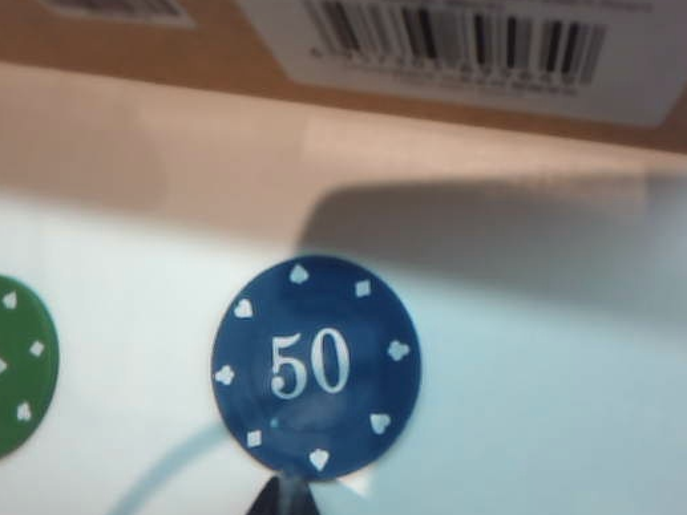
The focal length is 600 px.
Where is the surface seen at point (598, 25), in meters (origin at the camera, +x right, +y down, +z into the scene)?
(0.029, -0.027, 0.069)

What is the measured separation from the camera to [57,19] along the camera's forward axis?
10.5 centimetres

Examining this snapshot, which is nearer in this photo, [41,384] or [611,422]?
[611,422]

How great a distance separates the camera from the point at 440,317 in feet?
0.343

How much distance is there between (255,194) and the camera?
4.58 inches

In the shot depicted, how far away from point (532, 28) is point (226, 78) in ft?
0.202

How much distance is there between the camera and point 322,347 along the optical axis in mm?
108

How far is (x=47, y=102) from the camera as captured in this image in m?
0.132

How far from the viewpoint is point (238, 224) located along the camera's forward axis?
0.117 meters

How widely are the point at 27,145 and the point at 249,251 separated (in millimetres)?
58

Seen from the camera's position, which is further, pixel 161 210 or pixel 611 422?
pixel 161 210

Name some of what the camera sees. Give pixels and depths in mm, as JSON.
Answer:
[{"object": "blue chip", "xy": [316, 367], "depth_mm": 108}]

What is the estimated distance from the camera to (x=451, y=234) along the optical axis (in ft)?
0.347

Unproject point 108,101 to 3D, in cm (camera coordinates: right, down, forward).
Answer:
(-5.0, -3.3, 12.8)

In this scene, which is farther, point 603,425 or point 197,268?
point 197,268

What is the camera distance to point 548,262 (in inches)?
3.98

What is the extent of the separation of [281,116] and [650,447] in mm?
85

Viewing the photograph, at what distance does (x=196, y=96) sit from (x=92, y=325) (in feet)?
0.167
